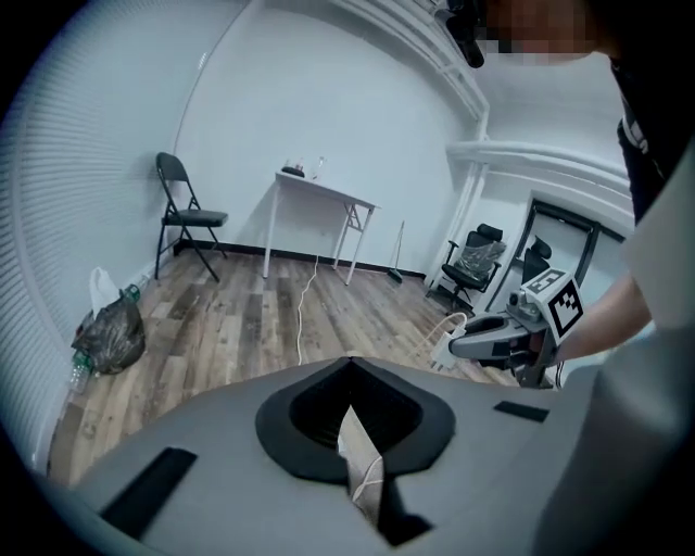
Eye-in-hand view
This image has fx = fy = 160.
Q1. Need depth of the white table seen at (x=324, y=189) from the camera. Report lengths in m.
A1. It's about 1.052 m away.

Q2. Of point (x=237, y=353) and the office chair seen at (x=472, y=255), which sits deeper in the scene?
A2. It's the office chair seen at (x=472, y=255).

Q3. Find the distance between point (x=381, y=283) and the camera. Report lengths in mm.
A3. Estimated at 1916 mm.

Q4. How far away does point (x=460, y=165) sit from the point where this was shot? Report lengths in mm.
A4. Point (x=460, y=165) sits about 2064 mm away.

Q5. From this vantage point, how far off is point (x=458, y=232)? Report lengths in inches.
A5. Approximately 79.4 in.

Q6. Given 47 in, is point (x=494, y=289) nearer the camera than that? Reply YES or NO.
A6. NO.

